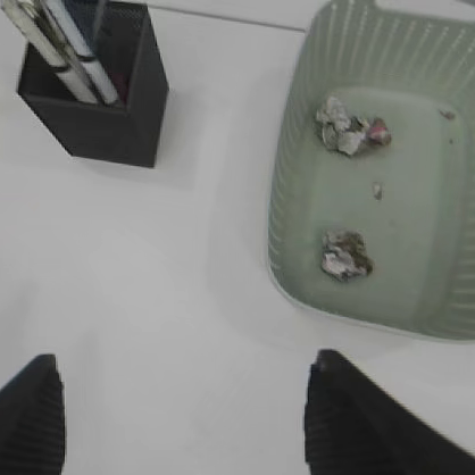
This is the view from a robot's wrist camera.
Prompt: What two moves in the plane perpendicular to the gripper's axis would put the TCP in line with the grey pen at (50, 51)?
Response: left: 0.075 metres / up: 0.042 metres

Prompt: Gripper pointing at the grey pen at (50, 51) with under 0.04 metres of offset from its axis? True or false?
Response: false

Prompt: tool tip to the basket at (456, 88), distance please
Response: 0.389 metres

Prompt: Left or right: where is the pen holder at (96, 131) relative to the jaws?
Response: left

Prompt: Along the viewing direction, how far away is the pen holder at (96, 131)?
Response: 0.389 metres

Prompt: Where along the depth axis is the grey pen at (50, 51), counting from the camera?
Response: 0.344 metres

